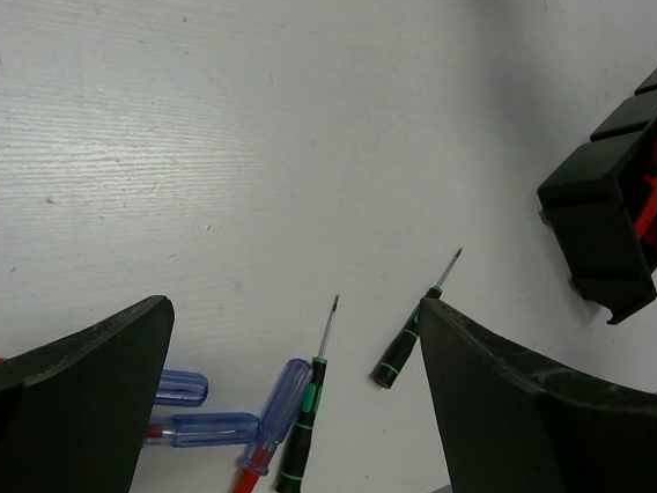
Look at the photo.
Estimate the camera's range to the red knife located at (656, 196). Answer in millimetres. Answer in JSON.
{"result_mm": 440}
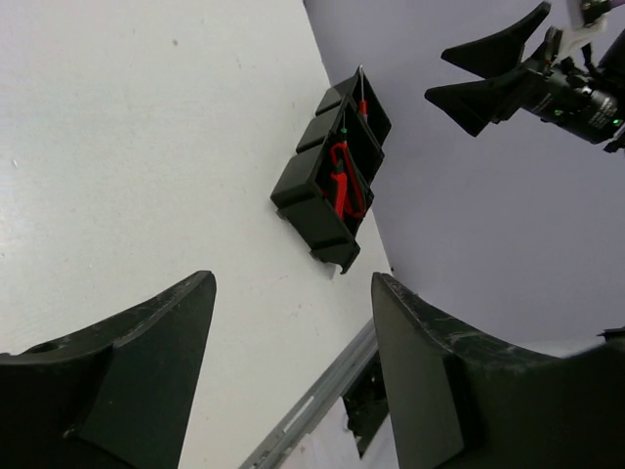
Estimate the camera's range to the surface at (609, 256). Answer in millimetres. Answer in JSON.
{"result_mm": 675}
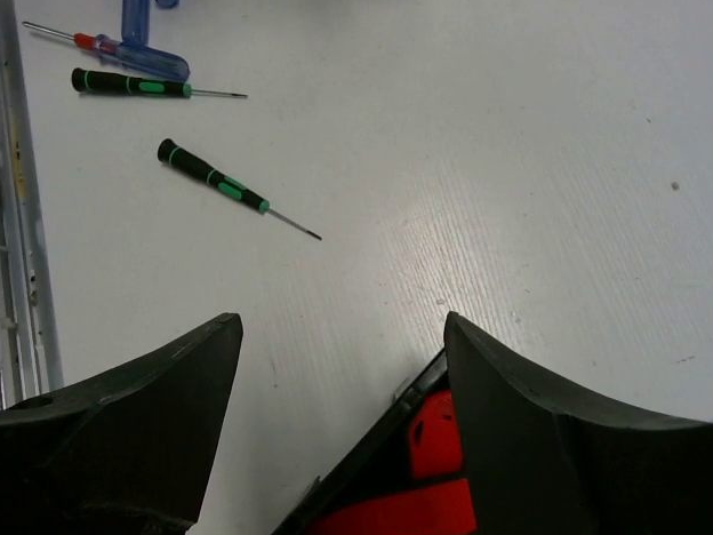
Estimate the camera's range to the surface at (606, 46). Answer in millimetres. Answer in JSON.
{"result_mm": 360}
